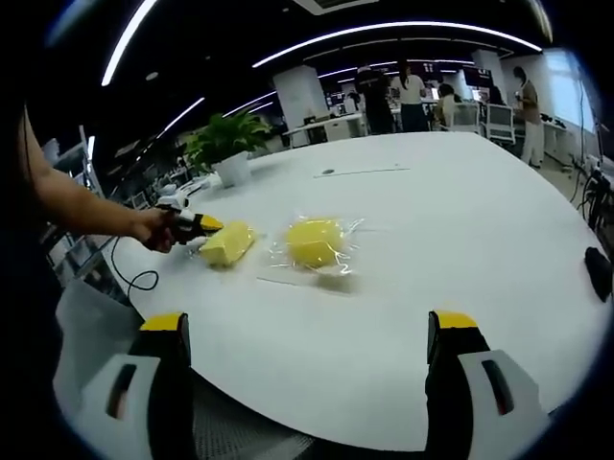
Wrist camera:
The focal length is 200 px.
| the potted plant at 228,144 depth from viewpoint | 28.8 inches |
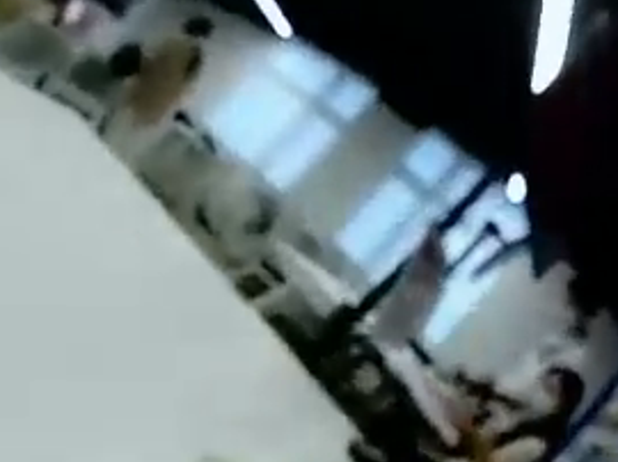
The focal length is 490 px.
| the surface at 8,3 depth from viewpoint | 74.1 inches |
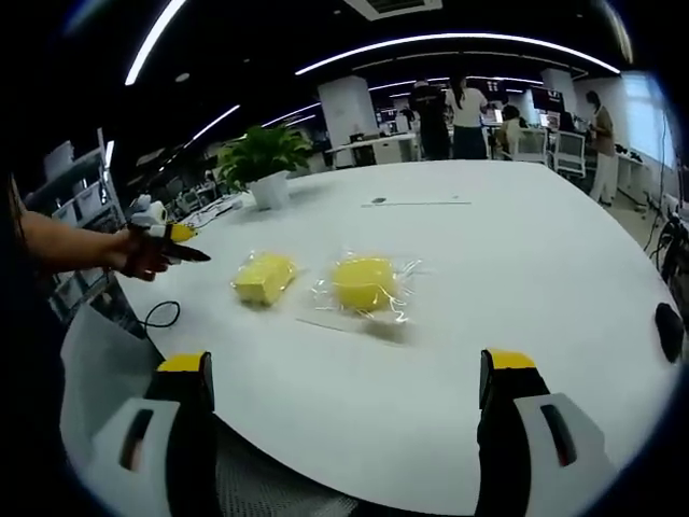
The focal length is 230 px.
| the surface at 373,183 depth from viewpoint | 31.5 inches |
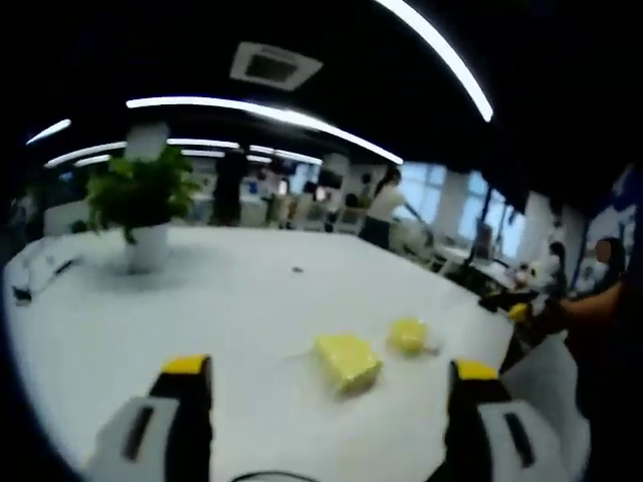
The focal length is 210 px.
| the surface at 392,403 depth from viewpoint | 9.5 inches |
